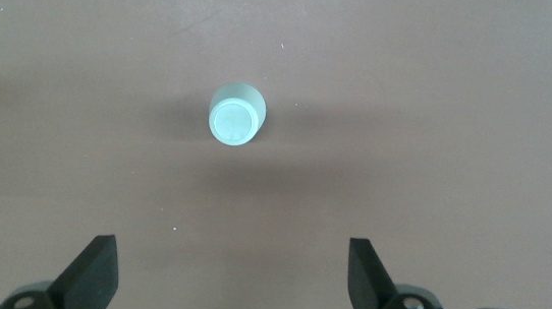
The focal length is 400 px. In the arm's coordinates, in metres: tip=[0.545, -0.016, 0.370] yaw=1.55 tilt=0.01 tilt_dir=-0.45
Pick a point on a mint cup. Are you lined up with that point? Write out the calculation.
Mint cup: at (235, 115)
Going straight down, the gripper lands at: (252, 124)
Gap right in the image ≈ -0.018 m
Gap up in the image ≈ 0.011 m
Image right, in the arm's axes = (cos(yaw), sin(yaw)) = (cos(1.55), sin(1.55)) = (0.021, 1.000)
Image up, in the arm's axes = (-sin(yaw), cos(yaw)) = (-1.000, 0.021)
Move = gap right × image right + gap up × image up = -0.018 × (0.021, 1.000) + 0.011 × (-1.000, 0.021) = (-0.011, -0.018) m
New position = tip + move = (0.545, -0.016) + (-0.011, -0.018) = (0.534, -0.034) m
Length of the move = √((-0.011)² + (-0.018)²) = 0.021 m
Lined up (within 0.02 m)? 0.021 ≥ 0.02, so no
